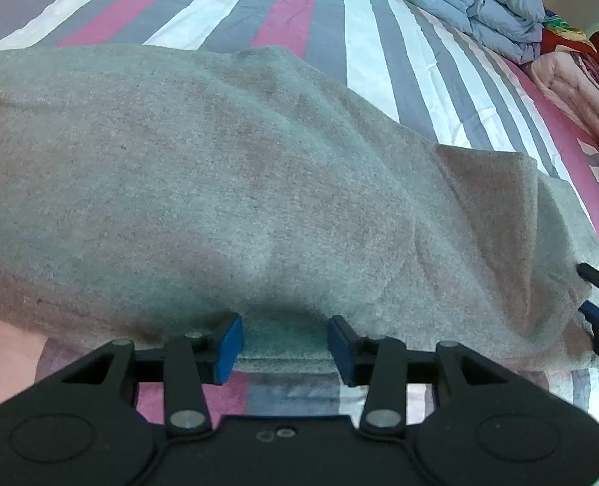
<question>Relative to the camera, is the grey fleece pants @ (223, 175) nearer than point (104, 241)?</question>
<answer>Nope</answer>
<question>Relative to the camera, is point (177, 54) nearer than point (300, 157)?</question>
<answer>Nope</answer>
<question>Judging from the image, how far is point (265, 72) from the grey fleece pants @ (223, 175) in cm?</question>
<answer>~11.7 cm</answer>
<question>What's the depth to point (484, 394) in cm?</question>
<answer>~6.3 cm</answer>
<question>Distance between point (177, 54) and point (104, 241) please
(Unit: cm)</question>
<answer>~18.2 cm</answer>
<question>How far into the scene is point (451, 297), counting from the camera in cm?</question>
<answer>~19.2 cm</answer>
